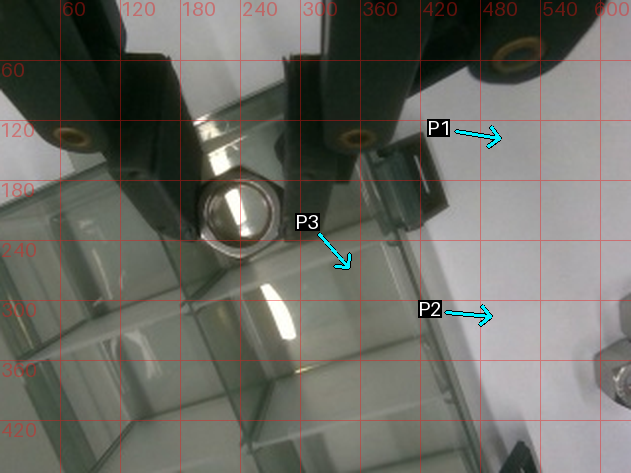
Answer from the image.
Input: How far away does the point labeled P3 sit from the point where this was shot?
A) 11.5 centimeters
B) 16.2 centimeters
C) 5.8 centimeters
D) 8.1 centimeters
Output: B
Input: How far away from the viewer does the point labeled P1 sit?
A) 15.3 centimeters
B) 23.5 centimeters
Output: A
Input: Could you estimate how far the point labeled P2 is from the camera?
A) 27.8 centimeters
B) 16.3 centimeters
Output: B
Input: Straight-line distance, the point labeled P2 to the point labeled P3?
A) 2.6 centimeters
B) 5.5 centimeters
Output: B
